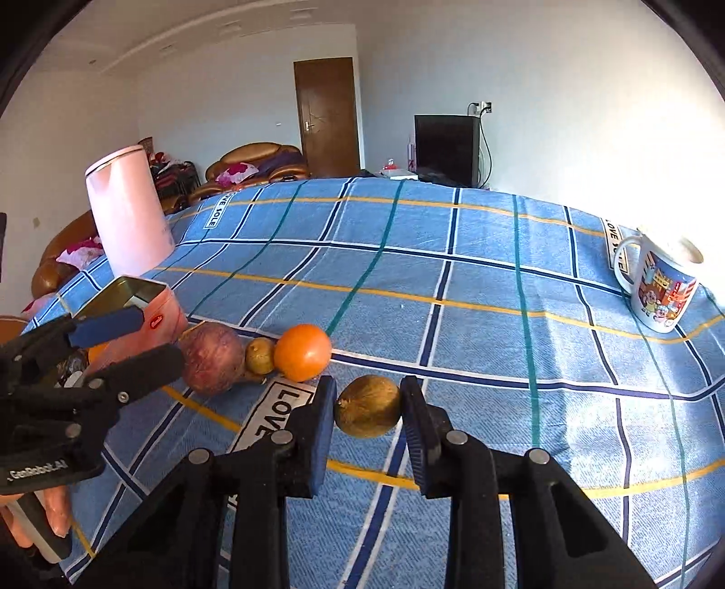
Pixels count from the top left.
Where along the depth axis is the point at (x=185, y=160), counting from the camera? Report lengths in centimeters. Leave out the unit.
307.2
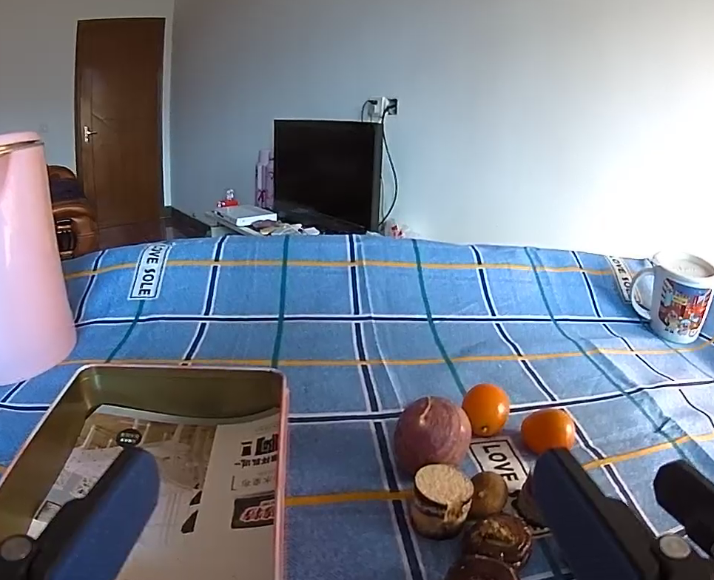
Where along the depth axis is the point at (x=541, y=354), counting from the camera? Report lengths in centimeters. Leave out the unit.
42.1
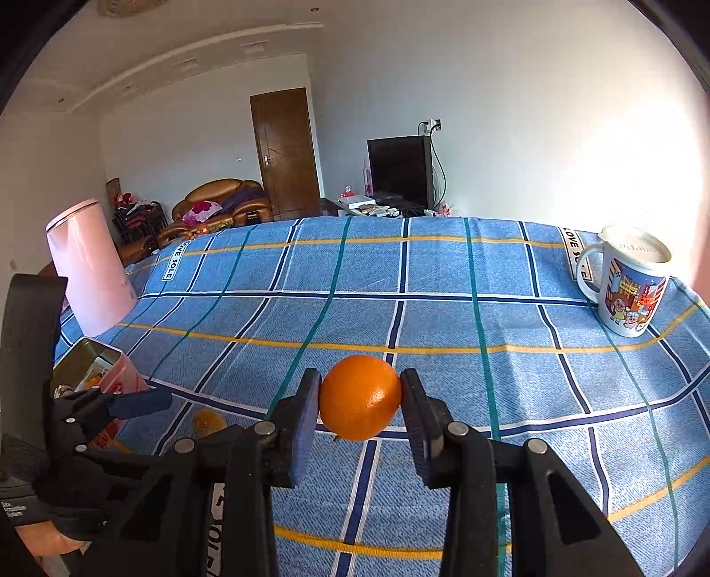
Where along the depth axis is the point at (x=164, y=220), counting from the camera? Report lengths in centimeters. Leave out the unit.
318.7
